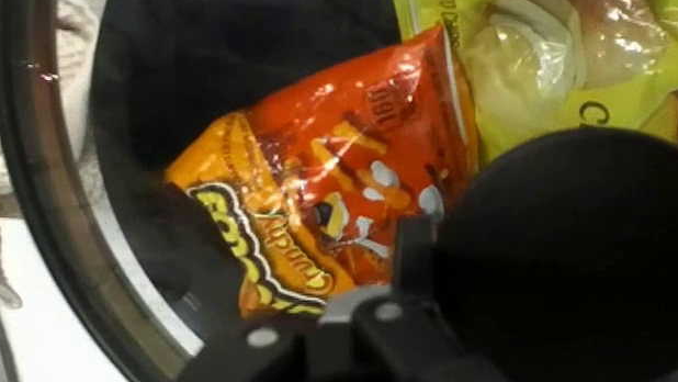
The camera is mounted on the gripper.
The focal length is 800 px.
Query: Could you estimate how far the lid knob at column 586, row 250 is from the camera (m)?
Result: About 0.146 meters
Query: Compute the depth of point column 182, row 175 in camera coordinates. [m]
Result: About 0.284 meters
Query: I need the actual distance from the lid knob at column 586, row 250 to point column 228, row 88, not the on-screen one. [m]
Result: About 0.164 meters
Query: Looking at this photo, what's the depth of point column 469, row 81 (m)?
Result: About 0.276 meters
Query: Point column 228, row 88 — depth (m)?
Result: About 0.280 meters
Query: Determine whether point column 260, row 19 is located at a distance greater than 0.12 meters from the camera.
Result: Yep
